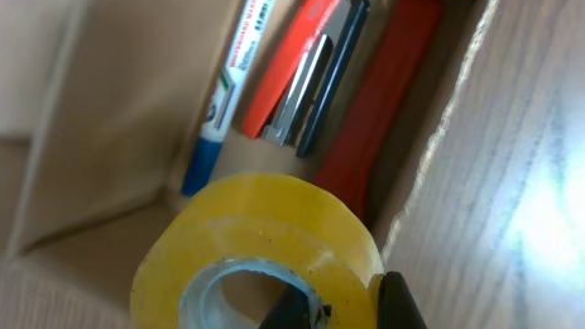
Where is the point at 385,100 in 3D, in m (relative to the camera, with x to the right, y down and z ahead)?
(0.052, -0.035, 0.221)

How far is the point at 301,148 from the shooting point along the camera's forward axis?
23.9 cm

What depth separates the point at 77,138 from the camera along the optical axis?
0.192m

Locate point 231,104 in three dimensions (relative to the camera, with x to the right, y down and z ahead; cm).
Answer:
(-3.5, -3.6, 24.7)

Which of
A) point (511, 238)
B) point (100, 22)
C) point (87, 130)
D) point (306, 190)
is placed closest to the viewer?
point (306, 190)

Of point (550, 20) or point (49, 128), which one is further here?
point (550, 20)

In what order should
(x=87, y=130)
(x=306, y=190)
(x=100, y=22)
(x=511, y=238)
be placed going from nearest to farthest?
(x=306, y=190) < (x=100, y=22) < (x=87, y=130) < (x=511, y=238)

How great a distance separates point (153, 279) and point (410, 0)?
19.0cm

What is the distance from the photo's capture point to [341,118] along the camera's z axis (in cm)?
23.4

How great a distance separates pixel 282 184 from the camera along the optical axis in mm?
90

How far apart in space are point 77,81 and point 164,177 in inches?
3.90

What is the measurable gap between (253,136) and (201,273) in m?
0.161

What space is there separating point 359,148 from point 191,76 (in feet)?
0.346

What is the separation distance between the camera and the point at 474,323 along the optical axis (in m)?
0.232

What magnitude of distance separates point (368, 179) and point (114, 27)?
0.477ft

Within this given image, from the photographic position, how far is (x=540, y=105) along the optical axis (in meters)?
0.208

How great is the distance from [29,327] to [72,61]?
241mm

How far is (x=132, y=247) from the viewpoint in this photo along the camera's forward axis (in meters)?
0.220

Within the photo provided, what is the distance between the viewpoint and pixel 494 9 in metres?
0.209

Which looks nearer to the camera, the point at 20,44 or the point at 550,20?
the point at 550,20

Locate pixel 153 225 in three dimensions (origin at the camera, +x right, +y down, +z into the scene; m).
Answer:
(-0.079, 0.035, 0.245)

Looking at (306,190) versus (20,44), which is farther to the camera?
(20,44)

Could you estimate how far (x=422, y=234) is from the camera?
0.234m
